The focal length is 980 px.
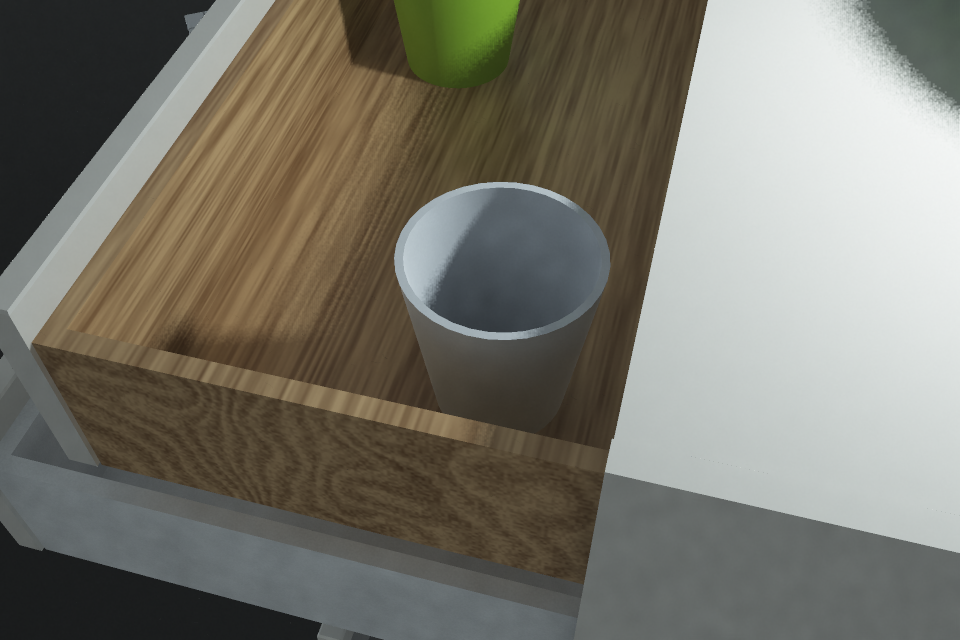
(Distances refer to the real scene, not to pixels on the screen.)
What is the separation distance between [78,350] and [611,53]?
1.100 feet

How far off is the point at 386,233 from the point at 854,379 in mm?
236

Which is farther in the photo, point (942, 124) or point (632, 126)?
point (632, 126)

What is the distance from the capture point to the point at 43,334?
1.036ft

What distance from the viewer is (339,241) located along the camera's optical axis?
17.40 inches

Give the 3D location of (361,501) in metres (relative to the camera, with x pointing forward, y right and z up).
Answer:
(0.337, -0.041, -0.063)

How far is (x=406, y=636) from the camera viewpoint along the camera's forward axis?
42.4cm

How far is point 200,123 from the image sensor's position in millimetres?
383

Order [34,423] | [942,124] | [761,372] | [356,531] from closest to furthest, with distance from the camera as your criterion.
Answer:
[761,372]
[942,124]
[34,423]
[356,531]

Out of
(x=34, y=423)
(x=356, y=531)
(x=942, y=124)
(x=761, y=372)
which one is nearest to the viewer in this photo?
(x=761, y=372)

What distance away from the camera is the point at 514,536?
0.33 metres

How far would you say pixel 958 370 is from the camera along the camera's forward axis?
26.9 centimetres

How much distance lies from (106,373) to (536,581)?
0.731ft

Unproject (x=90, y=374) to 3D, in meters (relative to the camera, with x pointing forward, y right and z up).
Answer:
(0.319, -0.127, -0.018)

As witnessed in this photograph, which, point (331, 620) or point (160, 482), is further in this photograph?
point (160, 482)

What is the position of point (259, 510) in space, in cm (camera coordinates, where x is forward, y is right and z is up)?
(47.2, -10.7, -9.2)

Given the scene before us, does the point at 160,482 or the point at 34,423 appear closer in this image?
the point at 34,423

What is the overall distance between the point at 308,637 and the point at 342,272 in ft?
3.56

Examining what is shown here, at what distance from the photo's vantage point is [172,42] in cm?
230.1

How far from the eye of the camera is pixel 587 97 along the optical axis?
50.8 cm

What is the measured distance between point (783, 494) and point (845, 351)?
53mm

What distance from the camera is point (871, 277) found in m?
0.29

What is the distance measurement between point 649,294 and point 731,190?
54mm
